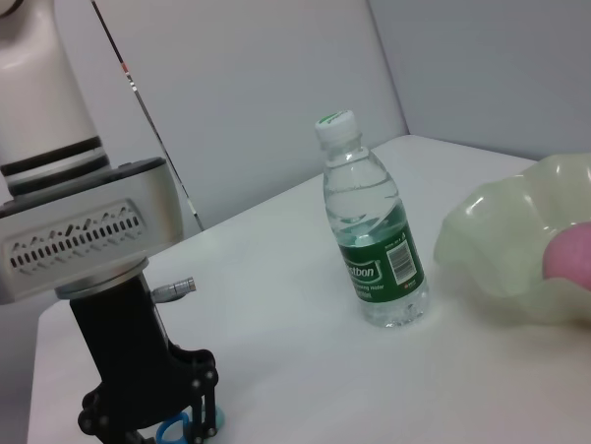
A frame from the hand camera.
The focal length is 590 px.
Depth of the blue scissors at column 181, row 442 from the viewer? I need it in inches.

about 17.7 inches

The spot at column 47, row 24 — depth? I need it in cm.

about 33.3 centimeters

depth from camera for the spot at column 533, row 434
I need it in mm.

about 351 millimeters

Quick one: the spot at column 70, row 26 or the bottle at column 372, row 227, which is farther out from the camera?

the spot at column 70, row 26

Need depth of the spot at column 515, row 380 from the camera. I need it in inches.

about 15.5 inches

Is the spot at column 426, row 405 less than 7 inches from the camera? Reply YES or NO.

NO

